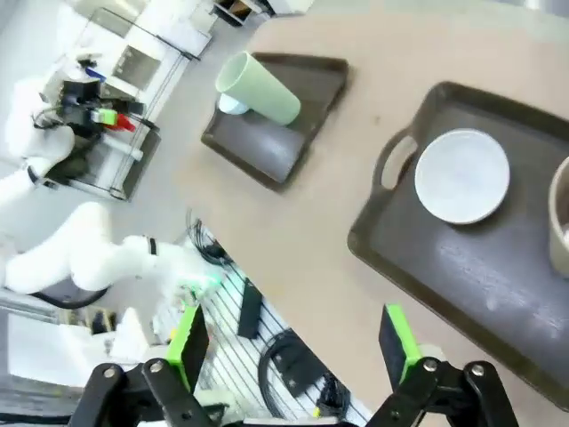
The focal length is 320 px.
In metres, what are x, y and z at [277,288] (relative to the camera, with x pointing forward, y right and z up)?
(0.533, -0.017, -0.112)

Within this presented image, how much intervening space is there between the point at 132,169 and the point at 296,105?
3799mm

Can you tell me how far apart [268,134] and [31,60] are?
3856 millimetres

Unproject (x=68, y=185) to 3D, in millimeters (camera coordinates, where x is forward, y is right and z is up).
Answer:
(3363, -2738, 455)

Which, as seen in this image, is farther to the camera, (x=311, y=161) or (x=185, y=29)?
(x=185, y=29)

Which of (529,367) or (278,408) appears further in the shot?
(278,408)

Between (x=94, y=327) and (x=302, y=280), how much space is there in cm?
327.4

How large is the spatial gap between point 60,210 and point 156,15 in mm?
2713

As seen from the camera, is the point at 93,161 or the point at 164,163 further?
the point at 93,161

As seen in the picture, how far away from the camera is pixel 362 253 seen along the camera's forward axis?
0.429m

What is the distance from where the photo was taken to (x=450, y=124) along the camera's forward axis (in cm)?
40.1

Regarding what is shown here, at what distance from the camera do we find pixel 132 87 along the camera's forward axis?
3.425 m

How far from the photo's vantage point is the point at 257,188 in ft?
2.106

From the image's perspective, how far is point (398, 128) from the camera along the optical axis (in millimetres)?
461

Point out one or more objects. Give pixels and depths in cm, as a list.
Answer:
- white-grey bowl [462, 175]: 34.2 cm

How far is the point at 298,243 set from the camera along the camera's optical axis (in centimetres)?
53.2

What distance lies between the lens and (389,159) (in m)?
0.449

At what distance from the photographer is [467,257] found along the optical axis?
34.3 centimetres
